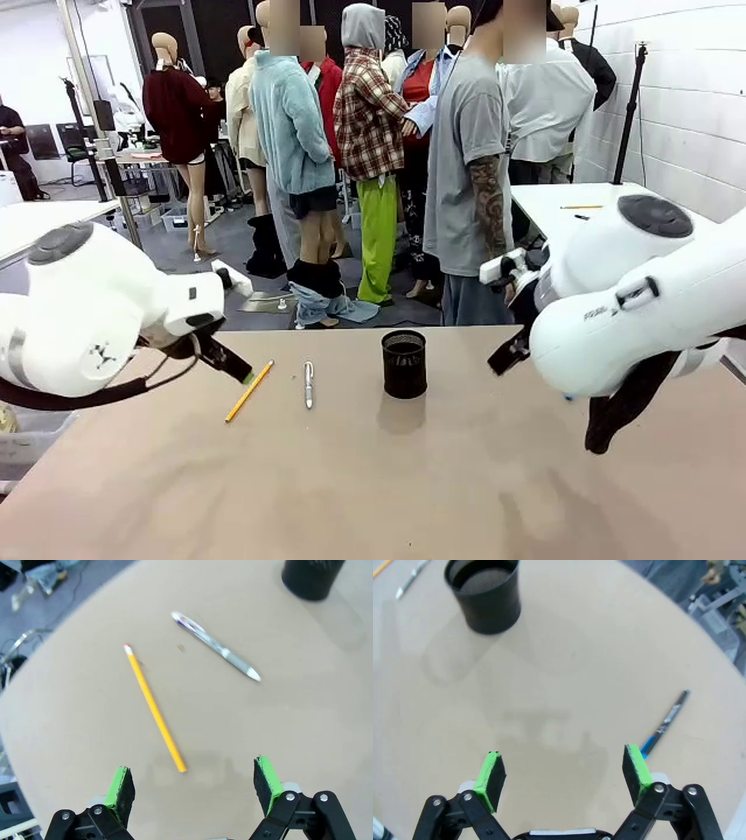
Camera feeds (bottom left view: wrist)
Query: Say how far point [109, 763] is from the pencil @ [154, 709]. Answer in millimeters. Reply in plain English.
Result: They're about 99 millimeters apart.
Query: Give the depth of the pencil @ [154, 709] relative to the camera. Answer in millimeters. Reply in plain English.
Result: The camera is 284 millimeters from the pencil @ [154, 709].
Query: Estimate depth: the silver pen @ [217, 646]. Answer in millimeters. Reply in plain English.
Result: Maybe 278 millimeters.
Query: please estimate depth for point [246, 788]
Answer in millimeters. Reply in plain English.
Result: 251 millimeters or so.
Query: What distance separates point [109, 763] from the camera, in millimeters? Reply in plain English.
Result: It's 287 millimeters away.
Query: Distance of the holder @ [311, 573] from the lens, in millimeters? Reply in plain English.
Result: About 222 millimeters from the camera.
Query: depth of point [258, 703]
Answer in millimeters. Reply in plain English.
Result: Maybe 266 millimeters.
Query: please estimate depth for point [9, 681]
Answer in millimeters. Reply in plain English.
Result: The depth is 1376 millimeters.
